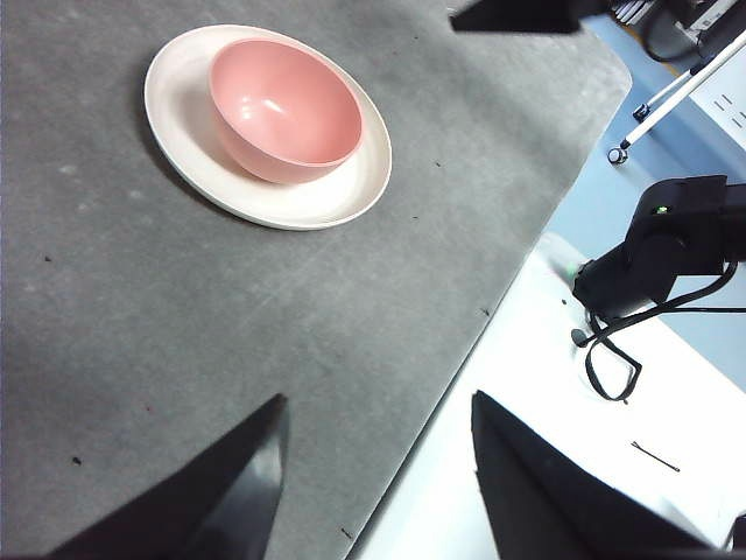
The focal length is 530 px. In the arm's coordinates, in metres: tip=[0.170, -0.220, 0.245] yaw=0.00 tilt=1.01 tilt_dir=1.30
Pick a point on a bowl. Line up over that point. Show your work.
Bowl: at (286, 111)
Spot straight below the gripper: (226, 548)
Gap right in the image ≈ -0.007 m, ignoring height (the point only appears right of the landing spot because of the viewpoint)
Gap up in the image ≈ 0.332 m
Image right, in the arm's axes = (cos(yaw), sin(yaw)) = (cos(0.00), sin(0.00)) = (1.000, 0.000)
Image up, in the arm's axes = (-sin(yaw), cos(yaw)) = (0.000, 1.000)
Move = gap right × image right + gap up × image up = -0.007 × (1.000, 0.000) + 0.332 × (0.000, 1.000) = (-0.007, 0.332) m
Goal = tip + move = (0.170, -0.220) + (-0.007, 0.332) = (0.163, 0.112) m
Length of the move = √((-0.007)² + 0.332²) = 0.332 m
Lined up before moving (within 0.02 m)? 0.332 ≥ 0.02, so no
